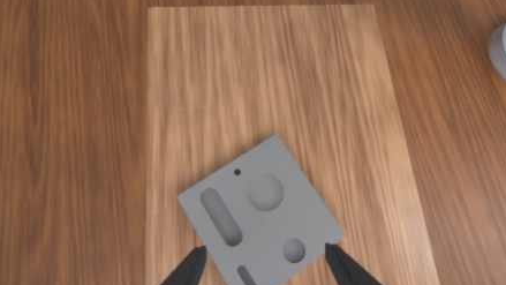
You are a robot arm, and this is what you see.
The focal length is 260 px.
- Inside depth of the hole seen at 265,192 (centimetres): 0.3
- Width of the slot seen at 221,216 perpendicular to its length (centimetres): 1.7
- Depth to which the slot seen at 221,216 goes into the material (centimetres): 0.6
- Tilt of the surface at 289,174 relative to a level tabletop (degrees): 0
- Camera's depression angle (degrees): 77
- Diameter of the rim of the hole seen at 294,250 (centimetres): 2.0
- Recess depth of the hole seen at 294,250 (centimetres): 0.5
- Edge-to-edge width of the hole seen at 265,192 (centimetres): 3.3
